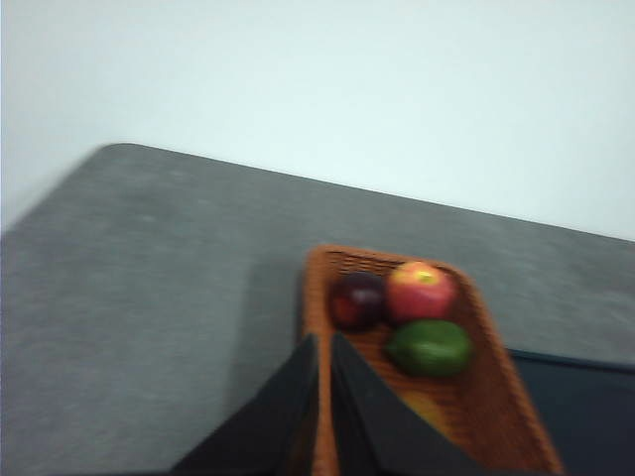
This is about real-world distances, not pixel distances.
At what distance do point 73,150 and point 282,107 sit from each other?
344 mm

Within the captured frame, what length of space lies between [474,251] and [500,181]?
0.580 ft

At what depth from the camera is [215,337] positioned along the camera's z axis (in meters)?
0.443

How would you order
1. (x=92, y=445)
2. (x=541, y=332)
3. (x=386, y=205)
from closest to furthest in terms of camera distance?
(x=92, y=445) < (x=541, y=332) < (x=386, y=205)

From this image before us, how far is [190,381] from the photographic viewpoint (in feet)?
1.298

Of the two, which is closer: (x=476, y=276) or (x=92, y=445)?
(x=92, y=445)

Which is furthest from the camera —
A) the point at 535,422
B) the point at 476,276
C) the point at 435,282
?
the point at 476,276

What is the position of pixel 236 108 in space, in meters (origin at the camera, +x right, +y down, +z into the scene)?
(-0.139, -0.205, 0.710)

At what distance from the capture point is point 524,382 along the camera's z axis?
0.489 metres

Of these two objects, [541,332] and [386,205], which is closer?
[541,332]

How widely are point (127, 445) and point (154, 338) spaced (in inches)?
4.22

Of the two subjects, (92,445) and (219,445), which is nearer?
(219,445)

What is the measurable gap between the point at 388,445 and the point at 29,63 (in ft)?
2.572

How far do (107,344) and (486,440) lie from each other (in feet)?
1.130

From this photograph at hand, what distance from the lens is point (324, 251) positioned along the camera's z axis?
1.653 ft

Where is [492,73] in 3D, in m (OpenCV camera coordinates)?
(0.259, -0.255, 0.700)

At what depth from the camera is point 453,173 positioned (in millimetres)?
796

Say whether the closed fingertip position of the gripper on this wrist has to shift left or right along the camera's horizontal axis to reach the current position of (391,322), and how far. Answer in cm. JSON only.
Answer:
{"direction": "right", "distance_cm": 7.0}

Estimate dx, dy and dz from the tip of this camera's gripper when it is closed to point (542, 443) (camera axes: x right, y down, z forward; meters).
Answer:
(0.167, 0.129, 0.227)

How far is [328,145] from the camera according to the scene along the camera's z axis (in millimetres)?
754

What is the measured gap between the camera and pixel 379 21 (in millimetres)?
649

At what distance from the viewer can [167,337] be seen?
0.429 metres

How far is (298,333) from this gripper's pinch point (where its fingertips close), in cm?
35.8

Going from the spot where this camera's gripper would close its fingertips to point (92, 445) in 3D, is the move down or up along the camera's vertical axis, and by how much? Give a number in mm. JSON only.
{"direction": "down", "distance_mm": 122}

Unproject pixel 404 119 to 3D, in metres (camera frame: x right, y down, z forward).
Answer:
(0.129, -0.194, 0.734)

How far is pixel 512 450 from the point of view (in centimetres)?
36.7

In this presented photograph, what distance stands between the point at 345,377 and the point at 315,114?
667 mm
